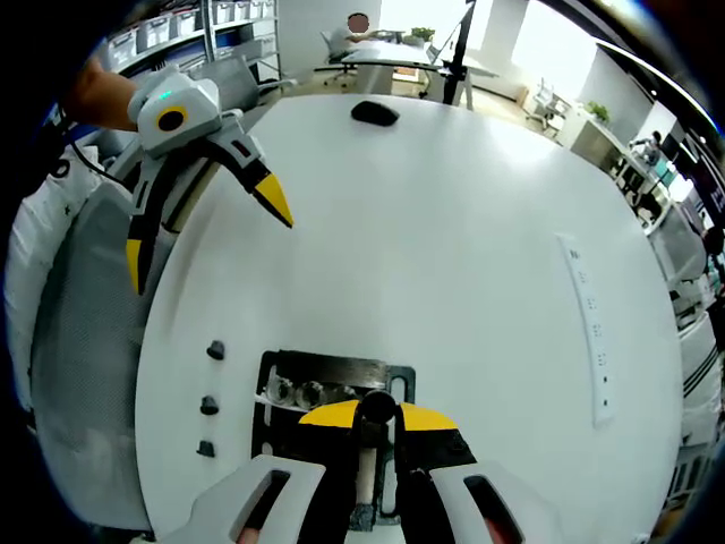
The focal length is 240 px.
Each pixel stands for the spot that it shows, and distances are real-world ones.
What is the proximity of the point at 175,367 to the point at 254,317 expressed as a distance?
112mm

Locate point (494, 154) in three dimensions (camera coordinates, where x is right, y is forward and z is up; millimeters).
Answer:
(236, 375, 263)

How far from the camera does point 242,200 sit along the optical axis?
275mm

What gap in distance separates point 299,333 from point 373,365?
0.083 meters

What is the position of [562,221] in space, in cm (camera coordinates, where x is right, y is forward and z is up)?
(33.0, 31.4, 11.8)

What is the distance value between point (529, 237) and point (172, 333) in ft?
1.527

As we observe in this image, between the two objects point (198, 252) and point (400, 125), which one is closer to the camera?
point (198, 252)

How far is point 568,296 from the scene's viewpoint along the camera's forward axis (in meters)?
0.248

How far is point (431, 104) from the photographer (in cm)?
46.3

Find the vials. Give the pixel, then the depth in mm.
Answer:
[308, 394], 140 mm

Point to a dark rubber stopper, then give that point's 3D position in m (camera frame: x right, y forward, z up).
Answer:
(378, 406), at (0.003, 0.113, -0.060)

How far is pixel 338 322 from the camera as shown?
0.703 feet

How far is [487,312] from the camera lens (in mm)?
230

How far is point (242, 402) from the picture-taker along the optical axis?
6.84 inches

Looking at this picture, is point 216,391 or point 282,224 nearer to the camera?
point 216,391

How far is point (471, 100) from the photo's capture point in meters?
1.343

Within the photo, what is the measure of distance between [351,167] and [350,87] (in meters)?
2.886

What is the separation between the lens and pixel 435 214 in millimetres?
281

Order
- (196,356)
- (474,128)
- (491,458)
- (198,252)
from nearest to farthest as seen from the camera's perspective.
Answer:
(491,458), (196,356), (198,252), (474,128)
